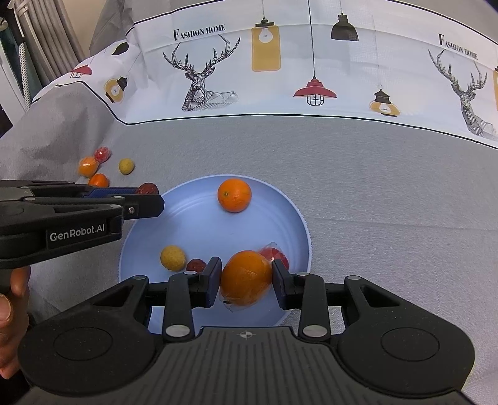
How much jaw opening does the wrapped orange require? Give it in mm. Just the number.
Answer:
29
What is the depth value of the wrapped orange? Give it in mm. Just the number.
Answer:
130
